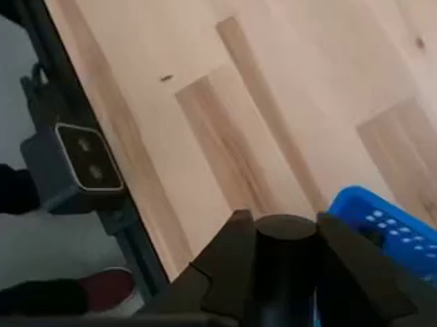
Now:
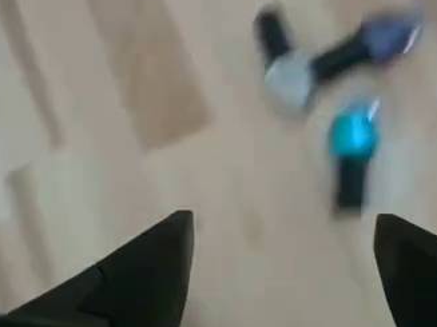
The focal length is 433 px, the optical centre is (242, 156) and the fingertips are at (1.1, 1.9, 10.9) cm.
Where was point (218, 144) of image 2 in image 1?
out of view
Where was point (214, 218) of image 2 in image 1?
[436, 32]
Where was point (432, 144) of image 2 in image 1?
out of view
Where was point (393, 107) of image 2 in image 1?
out of view
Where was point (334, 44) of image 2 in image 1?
out of view
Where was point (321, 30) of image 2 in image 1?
out of view
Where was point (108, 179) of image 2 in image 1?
[321, 15]
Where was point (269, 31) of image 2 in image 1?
out of view
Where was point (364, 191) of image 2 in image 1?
out of view
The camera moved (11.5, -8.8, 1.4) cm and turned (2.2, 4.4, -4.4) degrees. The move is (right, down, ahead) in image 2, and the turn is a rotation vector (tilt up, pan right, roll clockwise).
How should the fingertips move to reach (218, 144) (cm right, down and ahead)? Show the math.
Same point in image 1: out of view, so can't triangulate
Depth ≈ 25.0 cm
Right of the camera = (x - centre x) * depth / focal length = (218 - 242) * 25.0 / 433 = -1.4 cm
Down from the camera = (y - centre y) * depth / focal length = (144 - 156) * 25.0 / 433 = -0.7 cm
Offset = (right, down, depth) - fingertips = (-1.4, -0.7, 25.0) - (1.1, 1.9, 10.9) = (-2.5, -2.6, 14.1) cm
Between the fingers? no
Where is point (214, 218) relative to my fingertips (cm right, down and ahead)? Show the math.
Same point in image 1: (436, 32)
Lens distortion: small
Corrected for the turn = (436, 32) rotated by (-2.2, -4.4, 4.4) degrees = (404, 67)
Parallax in x = 404 - 214 = 190 px
Pixels from centre = 404 - 242 = 162 px
Depth = (focal length * move right - pixels from centre * move ahead) / parallax = (433 * 11.5 - 162 * 1.4) / 190 = (4979.5 - 226.8) / 190 = 4752.7 / 190 = 25.0 cm
Right of the camera = (x - centre x) * depth / focal length = (214 - 242) * 25.0 / 433 = -1.6 cm
Down from the camera = (y - centre y) * depth / focal length = (218 - 156) * 25.0 / 433 = 3.6 cm
Offset = (right, down, depth) - fingertips = (-1.6, 3.6, 25.0) - (1.1, 1.9, 10.9) = (-2.7, 1.7, 14.1) cm
Between the fingers? no
